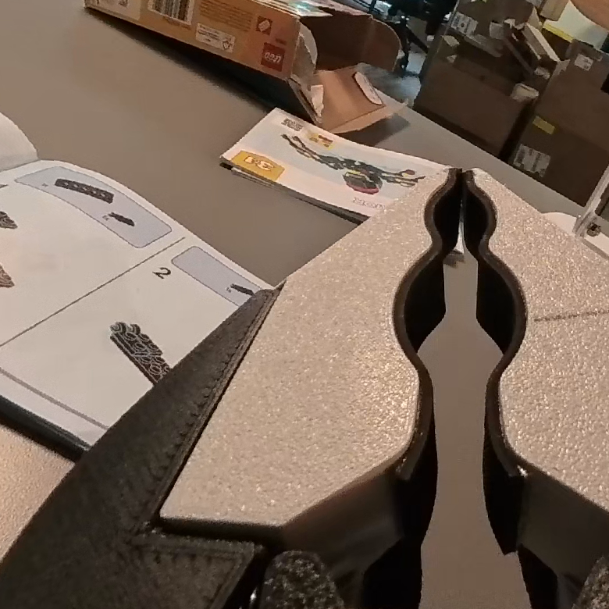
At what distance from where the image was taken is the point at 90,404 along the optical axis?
0.20 meters

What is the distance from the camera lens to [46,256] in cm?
23.7

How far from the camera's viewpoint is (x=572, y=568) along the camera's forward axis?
0.07 metres

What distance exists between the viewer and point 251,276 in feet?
0.89

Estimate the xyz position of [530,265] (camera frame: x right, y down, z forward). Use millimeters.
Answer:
(37, -6, 96)

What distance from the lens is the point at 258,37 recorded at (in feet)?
1.38

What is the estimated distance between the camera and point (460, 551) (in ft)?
0.65

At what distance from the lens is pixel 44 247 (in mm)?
239

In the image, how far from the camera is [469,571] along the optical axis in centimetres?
19.2

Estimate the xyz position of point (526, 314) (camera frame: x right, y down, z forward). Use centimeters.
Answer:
(3.3, 0.1, 8.7)

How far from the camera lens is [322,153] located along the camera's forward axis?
1.308 feet
